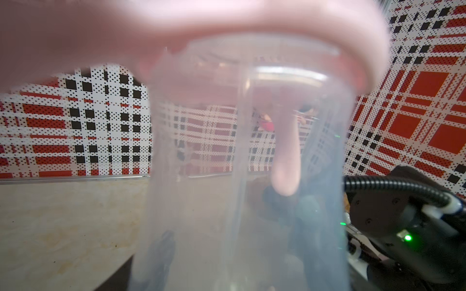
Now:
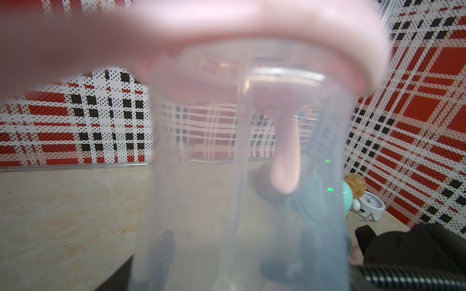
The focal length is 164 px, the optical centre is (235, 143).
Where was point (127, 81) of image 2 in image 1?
[126, 95]
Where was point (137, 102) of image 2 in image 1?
[134, 116]
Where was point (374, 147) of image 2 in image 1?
[363, 161]
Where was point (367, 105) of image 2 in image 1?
[356, 122]
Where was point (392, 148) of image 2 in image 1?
[380, 162]
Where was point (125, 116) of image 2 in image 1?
[122, 129]
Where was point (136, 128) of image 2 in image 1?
[132, 141]
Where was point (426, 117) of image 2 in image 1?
[409, 134]
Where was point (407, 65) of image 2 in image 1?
[390, 86]
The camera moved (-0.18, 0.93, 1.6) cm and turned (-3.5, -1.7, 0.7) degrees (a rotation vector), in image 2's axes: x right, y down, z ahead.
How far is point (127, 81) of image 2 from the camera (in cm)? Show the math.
In image 1: (126, 95)
Lens distortion: small
Without the rotation = (126, 95) rotated by (3.5, 1.7, -0.7) degrees = (130, 86)
Shift in y = 86 - 81 = 5 px, too small to triangulate
Estimated depth ~ 44.9 cm
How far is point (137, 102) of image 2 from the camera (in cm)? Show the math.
In image 1: (134, 116)
Lens distortion: small
Without the rotation = (134, 116) rotated by (3.5, 1.7, -0.7) degrees = (139, 107)
Shift in y = 107 - 102 = 5 px, too small to triangulate
Estimated depth ~ 48.0 cm
